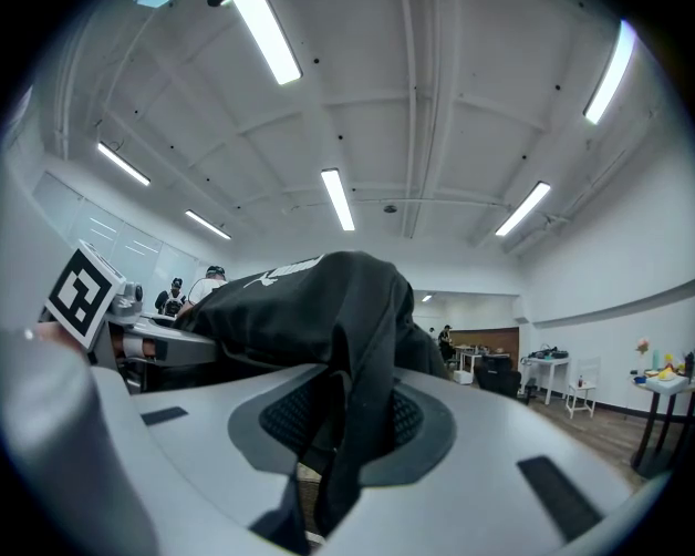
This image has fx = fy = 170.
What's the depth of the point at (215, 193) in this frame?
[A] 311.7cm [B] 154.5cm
A

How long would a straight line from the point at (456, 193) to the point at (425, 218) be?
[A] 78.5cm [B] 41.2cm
A

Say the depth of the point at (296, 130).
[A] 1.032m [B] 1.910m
B

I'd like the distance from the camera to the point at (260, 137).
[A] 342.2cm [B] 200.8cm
B

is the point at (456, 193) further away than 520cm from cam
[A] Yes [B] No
B

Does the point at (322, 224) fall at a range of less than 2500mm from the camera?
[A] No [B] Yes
A

